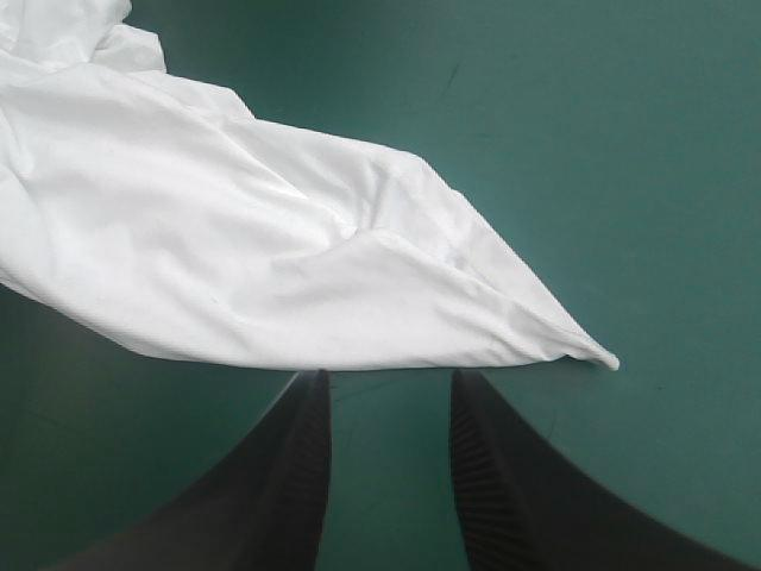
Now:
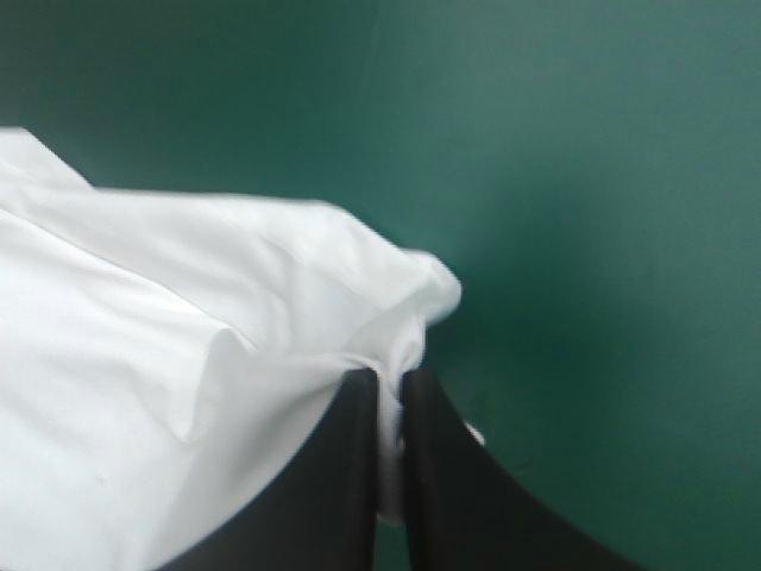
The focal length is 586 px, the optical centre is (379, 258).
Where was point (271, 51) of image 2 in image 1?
[394, 70]
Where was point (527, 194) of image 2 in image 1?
[524, 162]
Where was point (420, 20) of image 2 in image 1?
[479, 68]
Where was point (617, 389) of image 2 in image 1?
[562, 272]
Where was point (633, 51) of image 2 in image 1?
[583, 100]
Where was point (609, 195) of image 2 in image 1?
[566, 168]
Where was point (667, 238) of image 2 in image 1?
[593, 193]
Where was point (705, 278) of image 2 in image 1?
[610, 215]
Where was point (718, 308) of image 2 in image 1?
[616, 231]
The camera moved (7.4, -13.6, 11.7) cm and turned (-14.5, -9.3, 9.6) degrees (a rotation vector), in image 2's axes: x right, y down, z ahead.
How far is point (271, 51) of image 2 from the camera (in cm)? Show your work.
In image 1: (394, 70)
Lens distortion: small
With the camera's turn undone = (394, 70) rotated by (14.5, 9.3, -9.6) degrees = (449, -125)
Disparity in x = 449 - 271 = 178 px
Pixels from centre = 449 - 379 = 70 px
Depth = (focal length * move right - pixels from centre * move ahead) / disparity = (586 * 7.4 - 70 * 11.7) / 178 = (4336.4 - 819) / 178 = 3517.4 / 178 = 19.8 cm
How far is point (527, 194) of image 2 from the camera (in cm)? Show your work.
In image 1: (524, 162)
Lens distortion: small
With the camera's turn undone = (524, 162) rotated by (14.5, 9.3, -9.6) degrees = (613, -47)
Disparity in y = -47 - 194 = -241 px
Pixels from centre = -47 - 258 = -305 px
Depth = (focal length * move down - pixels from centre * move ahead) / disparity = (586 * (-13.6) - (-305) * 11.7) / (-241) = (-7969.6 - (-3568.5)) / (-241) = -4401.1 / (-241) = 18.3 cm
